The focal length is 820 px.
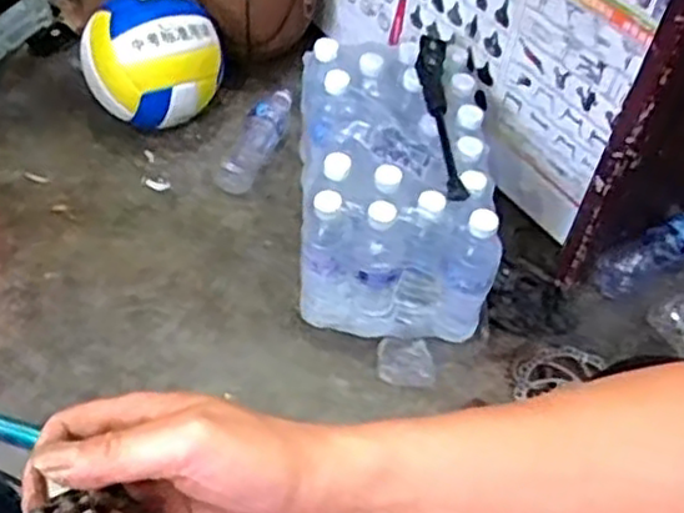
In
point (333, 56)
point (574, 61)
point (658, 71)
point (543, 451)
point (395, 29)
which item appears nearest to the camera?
point (543, 451)

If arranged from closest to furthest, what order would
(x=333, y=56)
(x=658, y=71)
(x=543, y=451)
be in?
(x=543, y=451)
(x=658, y=71)
(x=333, y=56)

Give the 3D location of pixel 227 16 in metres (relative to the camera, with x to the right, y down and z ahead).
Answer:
(-0.181, -0.380, 1.303)

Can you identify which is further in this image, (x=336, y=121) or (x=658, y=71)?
(x=336, y=121)

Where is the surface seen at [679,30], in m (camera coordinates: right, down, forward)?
(0.319, -0.213, 0.778)

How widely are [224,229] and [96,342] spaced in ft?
0.799

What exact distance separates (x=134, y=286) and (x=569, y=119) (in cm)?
61.9

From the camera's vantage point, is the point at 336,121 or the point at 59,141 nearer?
the point at 336,121

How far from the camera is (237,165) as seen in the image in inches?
47.20

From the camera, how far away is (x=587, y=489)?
1.216 feet

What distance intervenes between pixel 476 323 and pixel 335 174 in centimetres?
27.5

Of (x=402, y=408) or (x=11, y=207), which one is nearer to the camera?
(x=402, y=408)

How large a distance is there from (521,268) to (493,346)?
0.392ft

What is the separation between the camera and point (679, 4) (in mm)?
770

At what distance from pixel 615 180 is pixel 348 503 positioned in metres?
0.711

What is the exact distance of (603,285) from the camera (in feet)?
3.784

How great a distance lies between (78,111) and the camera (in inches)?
52.66

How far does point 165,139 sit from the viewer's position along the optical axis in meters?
1.295

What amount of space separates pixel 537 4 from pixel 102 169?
0.673 m

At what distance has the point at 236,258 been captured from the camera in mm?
1162

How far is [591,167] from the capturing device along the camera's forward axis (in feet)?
3.517

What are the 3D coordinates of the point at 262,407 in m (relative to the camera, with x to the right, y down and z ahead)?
(-0.103, 0.196, 1.066)

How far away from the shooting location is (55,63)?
1.433m
